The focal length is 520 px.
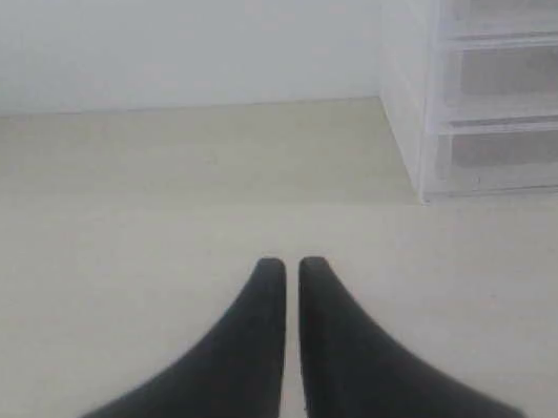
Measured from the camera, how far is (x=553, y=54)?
0.39m

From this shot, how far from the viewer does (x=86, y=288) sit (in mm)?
405

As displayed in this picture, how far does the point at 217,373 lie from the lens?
2.76 inches

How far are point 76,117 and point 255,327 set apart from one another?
66.0 centimetres

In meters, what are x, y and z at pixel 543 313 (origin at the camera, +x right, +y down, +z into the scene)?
(0.178, 0.070, 0.351)

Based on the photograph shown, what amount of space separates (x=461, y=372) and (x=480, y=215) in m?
0.17

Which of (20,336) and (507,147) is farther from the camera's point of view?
(507,147)

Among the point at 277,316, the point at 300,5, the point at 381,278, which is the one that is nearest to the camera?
the point at 277,316

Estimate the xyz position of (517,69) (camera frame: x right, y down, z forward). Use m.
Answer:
(0.190, -0.111, 0.404)

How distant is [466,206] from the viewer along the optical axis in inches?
17.90

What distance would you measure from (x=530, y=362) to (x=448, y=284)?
0.250ft

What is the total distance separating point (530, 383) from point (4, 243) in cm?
41.9

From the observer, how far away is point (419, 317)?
355 millimetres

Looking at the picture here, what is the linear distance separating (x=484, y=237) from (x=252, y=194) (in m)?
0.21

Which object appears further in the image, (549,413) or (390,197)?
(390,197)

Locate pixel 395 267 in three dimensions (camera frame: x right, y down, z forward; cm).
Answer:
(8.9, 4.4, 39.7)

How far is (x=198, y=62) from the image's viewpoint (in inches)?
25.13

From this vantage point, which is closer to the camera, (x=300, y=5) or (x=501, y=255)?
(x=501, y=255)

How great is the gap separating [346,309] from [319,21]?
568 mm

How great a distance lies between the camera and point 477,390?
0.31 meters

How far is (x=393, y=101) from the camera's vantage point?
558 mm

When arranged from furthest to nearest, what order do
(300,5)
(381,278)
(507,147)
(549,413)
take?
1. (300,5)
2. (507,147)
3. (381,278)
4. (549,413)

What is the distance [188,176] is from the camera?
531mm
